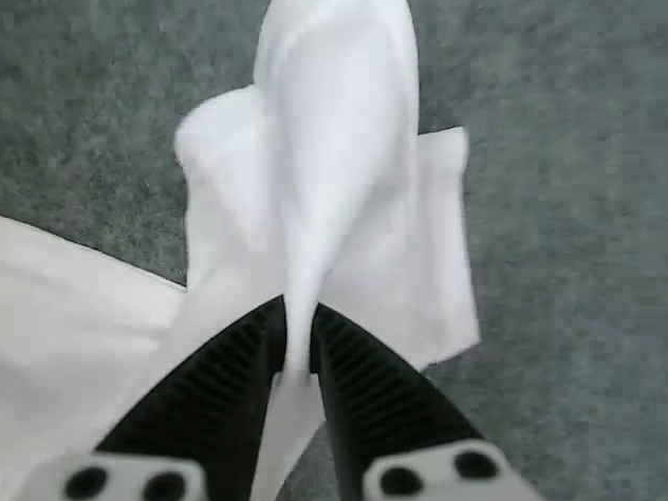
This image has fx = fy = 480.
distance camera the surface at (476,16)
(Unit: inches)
about 7.9 in
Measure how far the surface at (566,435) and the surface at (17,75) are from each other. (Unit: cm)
about 31.5 cm
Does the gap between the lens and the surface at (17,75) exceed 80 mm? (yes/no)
yes
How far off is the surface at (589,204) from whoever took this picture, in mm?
about 232 mm
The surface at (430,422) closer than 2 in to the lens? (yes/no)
no
